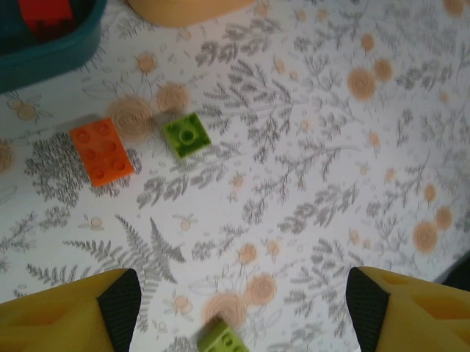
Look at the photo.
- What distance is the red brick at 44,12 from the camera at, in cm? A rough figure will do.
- approximately 20 centimeters
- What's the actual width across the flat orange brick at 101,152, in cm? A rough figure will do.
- approximately 3 centimeters
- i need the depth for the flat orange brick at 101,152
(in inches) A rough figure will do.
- approximately 9 inches
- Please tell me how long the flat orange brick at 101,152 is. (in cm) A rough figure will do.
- approximately 5 centimeters
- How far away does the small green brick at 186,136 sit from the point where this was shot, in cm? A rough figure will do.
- approximately 24 centimeters
